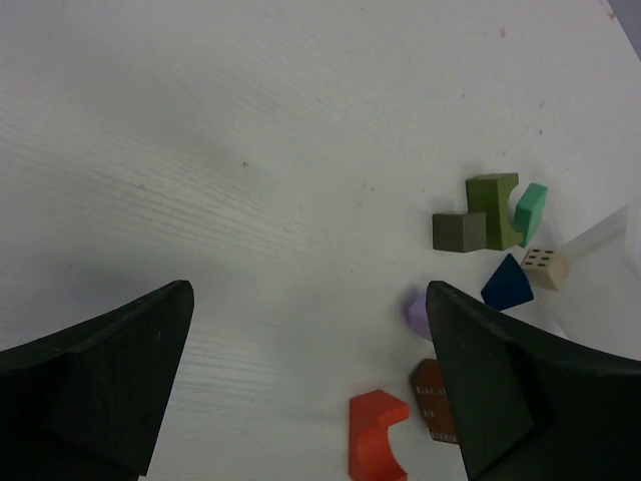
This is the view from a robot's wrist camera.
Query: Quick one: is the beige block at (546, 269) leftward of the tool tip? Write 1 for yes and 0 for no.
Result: 0
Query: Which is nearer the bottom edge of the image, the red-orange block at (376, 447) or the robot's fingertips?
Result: the red-orange block at (376, 447)
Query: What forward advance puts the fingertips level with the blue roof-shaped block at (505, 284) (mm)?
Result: 118 mm
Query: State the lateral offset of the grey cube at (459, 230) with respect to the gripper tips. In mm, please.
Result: right by 107 mm
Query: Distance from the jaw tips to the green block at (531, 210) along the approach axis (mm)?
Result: 156 mm
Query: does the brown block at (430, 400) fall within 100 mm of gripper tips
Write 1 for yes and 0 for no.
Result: 0
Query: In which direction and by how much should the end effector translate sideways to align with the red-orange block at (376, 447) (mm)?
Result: right by 41 mm
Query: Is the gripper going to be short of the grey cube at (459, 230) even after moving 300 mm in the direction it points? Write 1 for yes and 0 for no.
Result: 0
